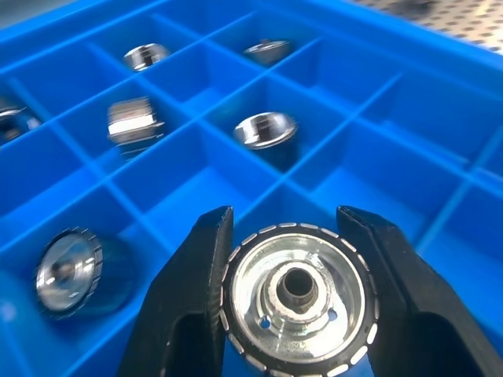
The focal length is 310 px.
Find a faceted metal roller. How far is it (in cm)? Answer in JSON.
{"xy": [84, 270], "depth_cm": 11.9}
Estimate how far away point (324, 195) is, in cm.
16.4
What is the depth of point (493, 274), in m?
0.133
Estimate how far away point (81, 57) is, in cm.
20.1
